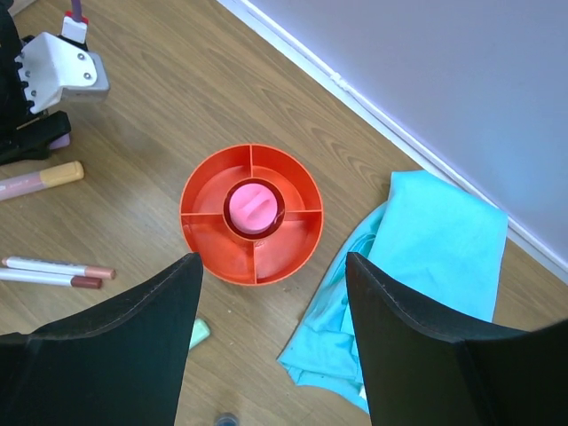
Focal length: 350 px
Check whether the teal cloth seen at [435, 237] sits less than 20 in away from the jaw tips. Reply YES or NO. YES
